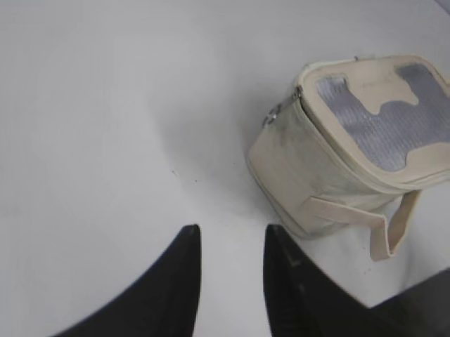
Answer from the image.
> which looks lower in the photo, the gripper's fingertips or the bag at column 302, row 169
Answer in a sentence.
The gripper's fingertips are lower in the photo.
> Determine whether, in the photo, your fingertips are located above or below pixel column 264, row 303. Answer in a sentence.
The fingertips appear above pixel column 264, row 303 in the photo.
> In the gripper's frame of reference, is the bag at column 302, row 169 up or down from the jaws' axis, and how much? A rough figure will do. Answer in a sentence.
The up/down move of the end effector in its own frame that lines it up with the bag at column 302, row 169 is 5 cm down.
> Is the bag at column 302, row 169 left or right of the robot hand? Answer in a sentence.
Relative to the end effector, the bag at column 302, row 169 falls on the right.
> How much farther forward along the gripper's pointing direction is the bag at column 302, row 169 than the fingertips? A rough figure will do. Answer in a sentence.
Along the gripper's pointing direction, the bag at column 302, row 169 lies ahead of the fingertips by 20 cm.
